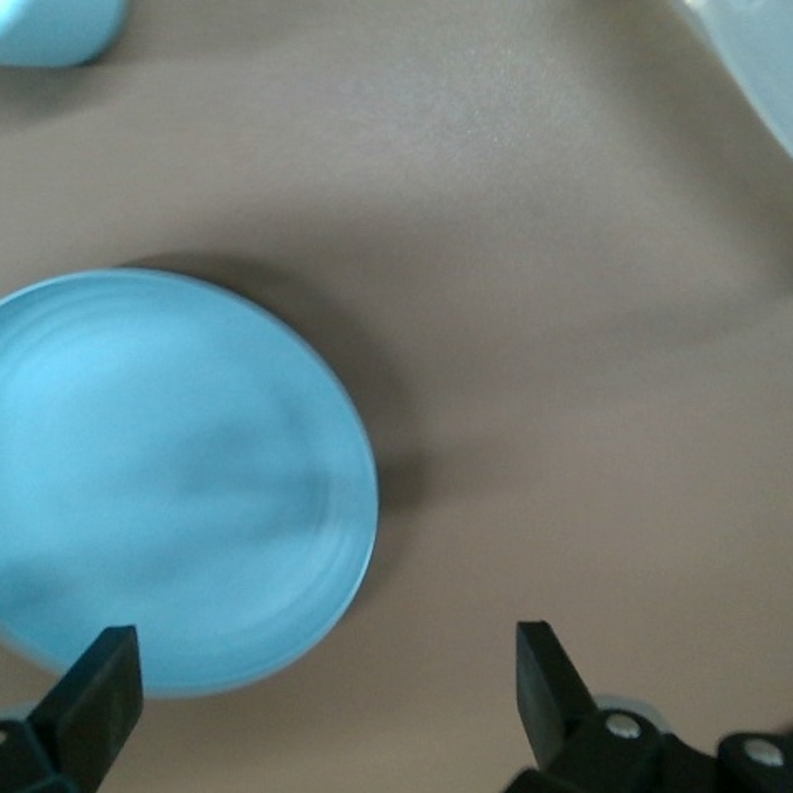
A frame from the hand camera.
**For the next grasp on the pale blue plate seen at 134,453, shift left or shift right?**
left

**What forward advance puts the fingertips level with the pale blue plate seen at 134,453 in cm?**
12 centimetres

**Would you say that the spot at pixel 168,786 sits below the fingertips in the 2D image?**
yes

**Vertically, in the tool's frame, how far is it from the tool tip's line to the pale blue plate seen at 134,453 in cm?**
up by 2 centimetres

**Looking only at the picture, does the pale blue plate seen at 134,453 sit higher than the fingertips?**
yes

